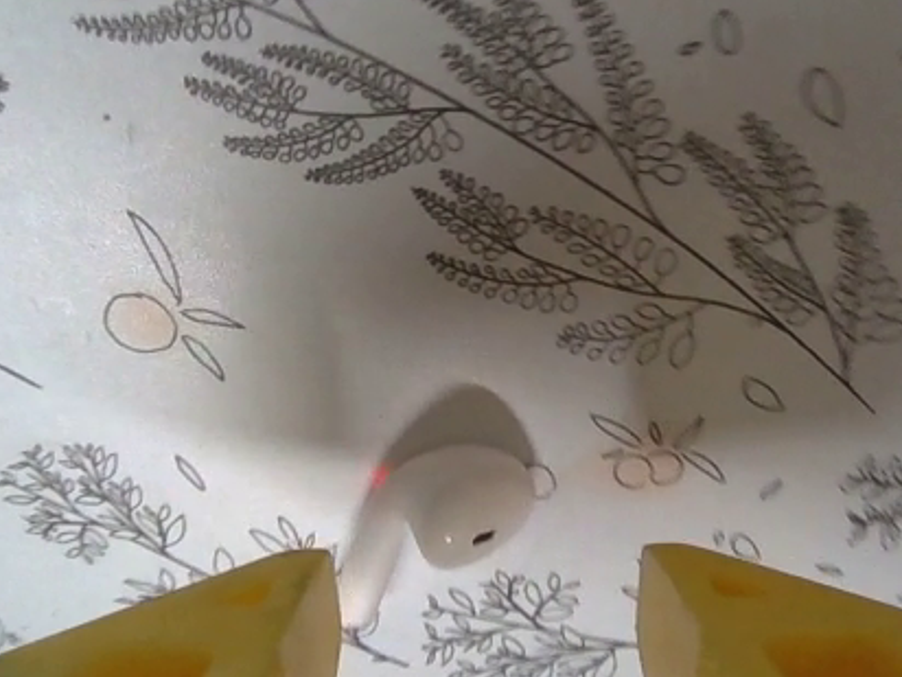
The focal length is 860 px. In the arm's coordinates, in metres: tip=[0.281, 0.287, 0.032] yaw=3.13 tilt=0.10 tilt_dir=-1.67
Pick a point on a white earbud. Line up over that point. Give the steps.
White earbud: pixel (469, 502)
Going straight down, the gripper lands at: (486, 495)
Offset right in the image ≈ -0.002 m
Offset up in the image ≈ -0.001 m
Image right, in the arm's axes = (cos(yaw), sin(yaw)) = (cos(3.13), sin(3.13)) = (-1.000, 0.012)
Image up, in the arm's axes = (-sin(yaw), cos(yaw)) = (-0.012, -1.000)
Move = offset right · image right + offset up · image up = -0.002 · (-1.000, 0.012) + (-0.001) · (-0.012, -1.000) = (0.002, 0.001) m
Goal = tip + move = (0.281, 0.287) + (0.002, 0.001) = (0.283, 0.288) m
Length of the move = √(0.002² + 0.001²) = 0.002 m
Lined up before the move (within 0.02 m)? 0.002 < 0.02, so yes
